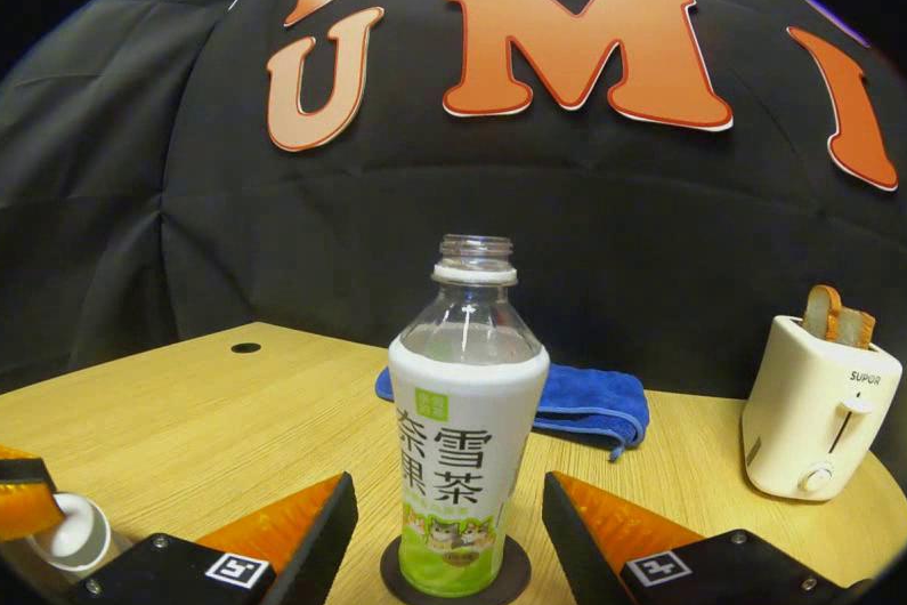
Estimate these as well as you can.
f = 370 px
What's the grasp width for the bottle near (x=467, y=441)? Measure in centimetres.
4.9 centimetres
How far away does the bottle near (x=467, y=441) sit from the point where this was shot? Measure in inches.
4.5 inches
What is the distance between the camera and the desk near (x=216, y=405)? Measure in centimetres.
39.6 centimetres
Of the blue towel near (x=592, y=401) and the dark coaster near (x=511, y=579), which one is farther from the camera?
the blue towel
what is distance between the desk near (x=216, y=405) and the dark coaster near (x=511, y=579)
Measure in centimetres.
40.8 centimetres
